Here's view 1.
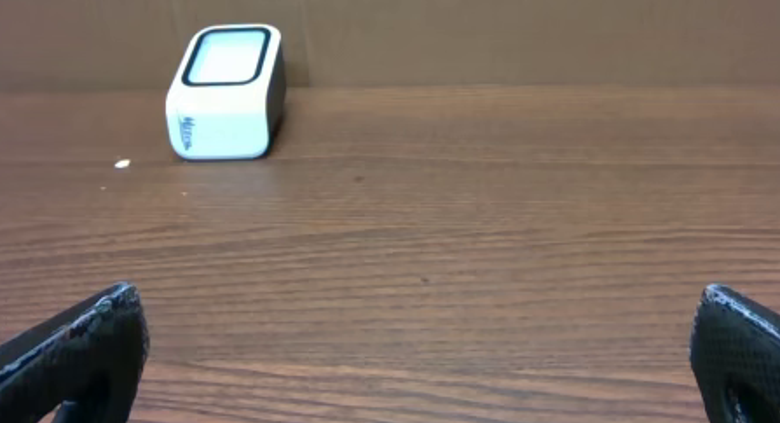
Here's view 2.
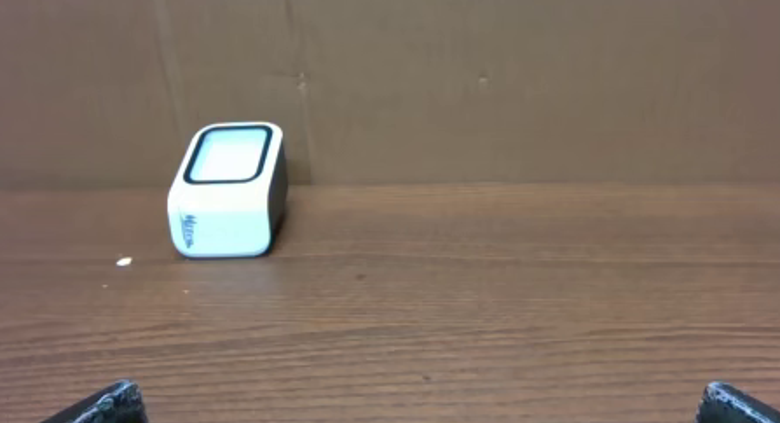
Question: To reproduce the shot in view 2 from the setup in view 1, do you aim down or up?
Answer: Up

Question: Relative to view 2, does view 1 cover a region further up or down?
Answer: Down

